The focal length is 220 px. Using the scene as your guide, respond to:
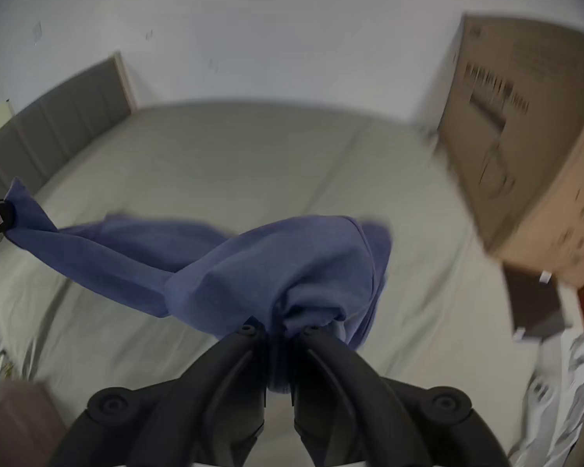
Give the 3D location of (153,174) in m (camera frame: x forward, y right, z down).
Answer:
(0.447, -0.329, -0.139)

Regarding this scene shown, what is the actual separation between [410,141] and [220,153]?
531mm

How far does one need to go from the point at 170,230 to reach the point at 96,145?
2.343 ft

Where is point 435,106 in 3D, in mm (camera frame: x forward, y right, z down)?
(624, 546, -461)

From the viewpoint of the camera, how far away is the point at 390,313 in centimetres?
27.0

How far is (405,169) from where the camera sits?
0.47 metres

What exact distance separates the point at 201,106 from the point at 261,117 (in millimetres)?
305

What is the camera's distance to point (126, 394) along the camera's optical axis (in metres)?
0.04

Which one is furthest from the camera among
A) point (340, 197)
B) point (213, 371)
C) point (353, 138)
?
point (353, 138)

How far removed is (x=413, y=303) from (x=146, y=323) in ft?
1.23

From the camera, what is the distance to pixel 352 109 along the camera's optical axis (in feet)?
2.22

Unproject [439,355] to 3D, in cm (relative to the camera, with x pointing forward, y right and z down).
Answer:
(23.0, 20.3, 16.5)

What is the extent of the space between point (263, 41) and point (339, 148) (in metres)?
0.56

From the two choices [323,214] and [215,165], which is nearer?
[323,214]

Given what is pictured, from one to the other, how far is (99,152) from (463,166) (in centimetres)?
118.4

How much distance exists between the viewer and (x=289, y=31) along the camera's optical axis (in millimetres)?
563

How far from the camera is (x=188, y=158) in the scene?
0.48 m

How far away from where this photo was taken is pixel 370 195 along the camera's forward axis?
40.7 centimetres

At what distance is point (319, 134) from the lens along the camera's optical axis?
0.55m

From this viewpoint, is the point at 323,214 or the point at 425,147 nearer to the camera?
the point at 323,214

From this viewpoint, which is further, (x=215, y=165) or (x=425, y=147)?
(x=425, y=147)

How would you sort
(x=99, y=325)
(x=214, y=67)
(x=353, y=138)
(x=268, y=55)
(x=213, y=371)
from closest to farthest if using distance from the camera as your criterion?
1. (x=213, y=371)
2. (x=99, y=325)
3. (x=353, y=138)
4. (x=268, y=55)
5. (x=214, y=67)

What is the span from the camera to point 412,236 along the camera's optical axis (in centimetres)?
34.9
